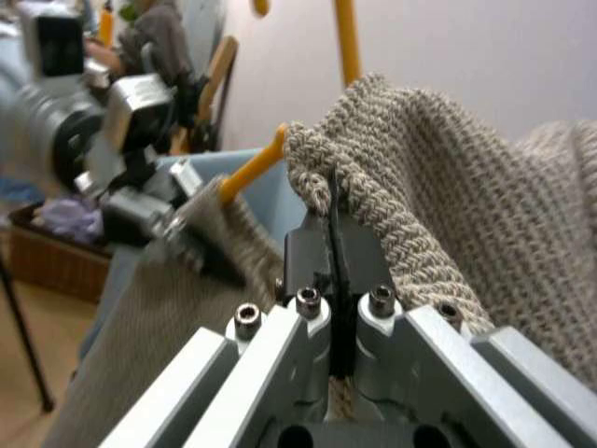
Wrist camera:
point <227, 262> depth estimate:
24.5 cm
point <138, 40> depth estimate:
156.7 cm
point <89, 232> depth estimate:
128.6 cm
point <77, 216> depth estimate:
128.2 cm
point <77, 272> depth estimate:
126.8 cm
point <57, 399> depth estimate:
95.5 cm
